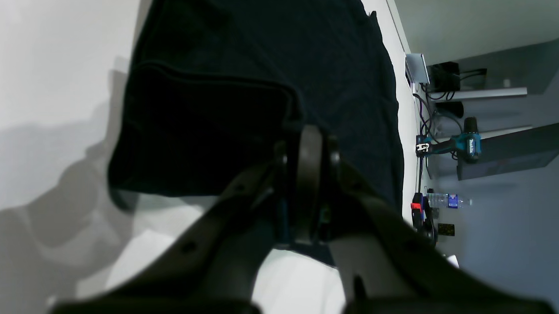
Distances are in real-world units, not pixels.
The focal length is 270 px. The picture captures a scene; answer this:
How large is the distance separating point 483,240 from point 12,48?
6.137 feet

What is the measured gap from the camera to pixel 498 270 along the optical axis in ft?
4.426

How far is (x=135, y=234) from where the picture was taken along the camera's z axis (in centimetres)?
16.2

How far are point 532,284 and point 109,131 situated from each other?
1.876 m

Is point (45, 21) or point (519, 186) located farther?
point (519, 186)

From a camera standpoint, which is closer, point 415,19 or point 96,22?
point 96,22

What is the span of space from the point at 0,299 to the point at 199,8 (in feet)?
0.599

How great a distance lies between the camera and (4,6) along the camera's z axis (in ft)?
0.414

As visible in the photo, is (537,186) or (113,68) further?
(537,186)

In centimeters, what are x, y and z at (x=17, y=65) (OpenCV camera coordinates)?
(-11.6, -4.1, 12.9)

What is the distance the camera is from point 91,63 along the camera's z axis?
0.152 metres

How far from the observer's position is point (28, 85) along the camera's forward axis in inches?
5.17

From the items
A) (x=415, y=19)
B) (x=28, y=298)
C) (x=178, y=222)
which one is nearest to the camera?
(x=28, y=298)

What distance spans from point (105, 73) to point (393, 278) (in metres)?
0.171

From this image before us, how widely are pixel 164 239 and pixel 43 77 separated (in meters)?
0.104

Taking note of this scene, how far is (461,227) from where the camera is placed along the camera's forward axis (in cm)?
149.4

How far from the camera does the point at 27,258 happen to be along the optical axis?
126mm

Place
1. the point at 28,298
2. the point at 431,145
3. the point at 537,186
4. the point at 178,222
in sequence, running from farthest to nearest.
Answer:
the point at 537,186 → the point at 431,145 → the point at 178,222 → the point at 28,298

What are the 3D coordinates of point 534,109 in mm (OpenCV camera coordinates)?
(1263, -236, 1252)

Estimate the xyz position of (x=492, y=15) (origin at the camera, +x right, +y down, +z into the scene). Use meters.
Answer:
(0.473, -0.314, 0.572)

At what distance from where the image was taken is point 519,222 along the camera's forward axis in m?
1.335

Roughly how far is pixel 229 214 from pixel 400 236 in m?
0.046

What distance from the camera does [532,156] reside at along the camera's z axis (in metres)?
0.840
